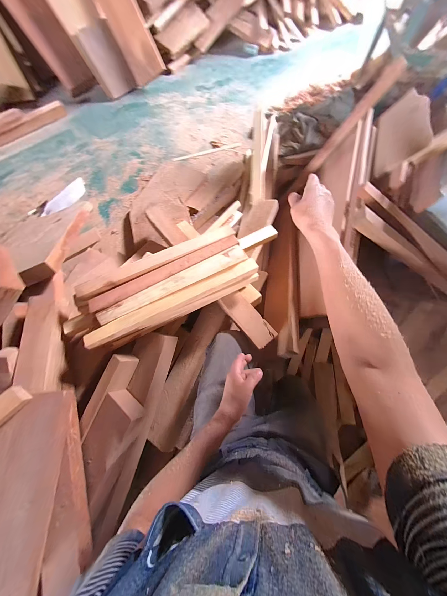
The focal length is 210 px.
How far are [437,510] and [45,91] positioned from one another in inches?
109.83

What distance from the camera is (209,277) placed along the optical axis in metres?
0.61

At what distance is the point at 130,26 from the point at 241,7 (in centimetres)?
92.3

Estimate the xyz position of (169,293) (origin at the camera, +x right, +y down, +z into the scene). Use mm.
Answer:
(-153, -12, 586)

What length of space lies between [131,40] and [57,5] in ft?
1.45

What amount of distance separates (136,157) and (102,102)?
738mm

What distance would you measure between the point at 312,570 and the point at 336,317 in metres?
0.27

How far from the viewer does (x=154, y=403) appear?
2.128ft

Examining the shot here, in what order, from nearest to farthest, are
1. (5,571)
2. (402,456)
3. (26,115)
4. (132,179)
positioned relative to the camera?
(402,456), (5,571), (132,179), (26,115)

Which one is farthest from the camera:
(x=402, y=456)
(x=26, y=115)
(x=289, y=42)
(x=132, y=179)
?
(x=289, y=42)

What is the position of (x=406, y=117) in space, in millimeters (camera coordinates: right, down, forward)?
(651, -641, 735)

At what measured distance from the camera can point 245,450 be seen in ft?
1.45

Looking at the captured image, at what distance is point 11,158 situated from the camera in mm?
1431

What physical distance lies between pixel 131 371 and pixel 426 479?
0.64 metres

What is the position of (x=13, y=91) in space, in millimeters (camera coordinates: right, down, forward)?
(-1580, -1554, 1557)

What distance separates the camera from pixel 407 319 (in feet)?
2.84

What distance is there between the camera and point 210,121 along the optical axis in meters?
1.48

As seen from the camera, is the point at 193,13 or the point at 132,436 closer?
the point at 132,436

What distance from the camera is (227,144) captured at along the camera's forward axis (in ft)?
4.62

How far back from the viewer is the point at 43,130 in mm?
1499

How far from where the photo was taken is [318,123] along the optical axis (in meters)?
1.29
